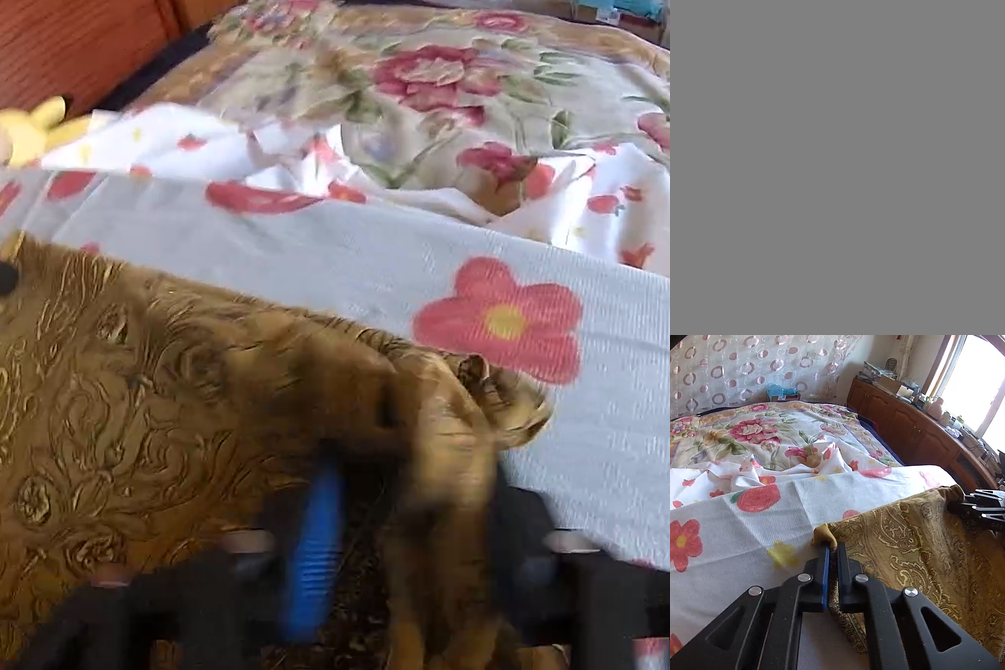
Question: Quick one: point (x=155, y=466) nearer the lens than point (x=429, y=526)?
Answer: No.

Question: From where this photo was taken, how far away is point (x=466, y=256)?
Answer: Approximately 18.1 centimeters.

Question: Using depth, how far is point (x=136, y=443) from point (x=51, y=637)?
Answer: Approximately 9.4 centimeters.

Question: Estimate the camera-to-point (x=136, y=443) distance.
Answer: Approximately 14.4 centimeters.

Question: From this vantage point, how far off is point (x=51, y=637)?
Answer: Approximately 5.2 centimeters.

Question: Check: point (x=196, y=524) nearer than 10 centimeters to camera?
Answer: No.

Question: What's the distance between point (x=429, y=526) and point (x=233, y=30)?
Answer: Approximately 124.6 centimeters.

